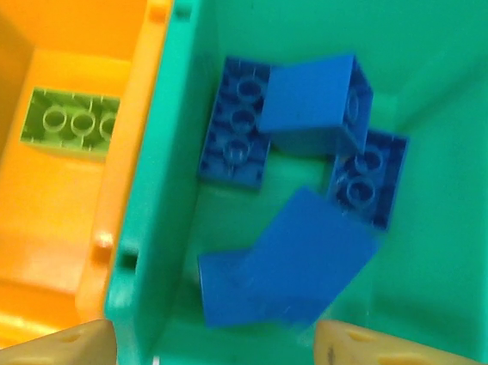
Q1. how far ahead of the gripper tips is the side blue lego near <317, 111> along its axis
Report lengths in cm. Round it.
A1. Still 7 centimeters.

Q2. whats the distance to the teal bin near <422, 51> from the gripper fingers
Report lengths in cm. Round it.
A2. 15 centimeters away.

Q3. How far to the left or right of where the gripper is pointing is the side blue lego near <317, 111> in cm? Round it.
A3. Probably 4 centimeters to the right.

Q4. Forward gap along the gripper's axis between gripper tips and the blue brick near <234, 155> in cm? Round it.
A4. Looks like 9 centimeters.

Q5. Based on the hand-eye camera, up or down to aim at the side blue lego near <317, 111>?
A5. I'd say up.

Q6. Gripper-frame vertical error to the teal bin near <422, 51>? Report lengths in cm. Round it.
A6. Go 7 centimeters up.

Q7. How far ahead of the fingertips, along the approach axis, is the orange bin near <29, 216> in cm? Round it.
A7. 10 centimeters in the pointing direction.

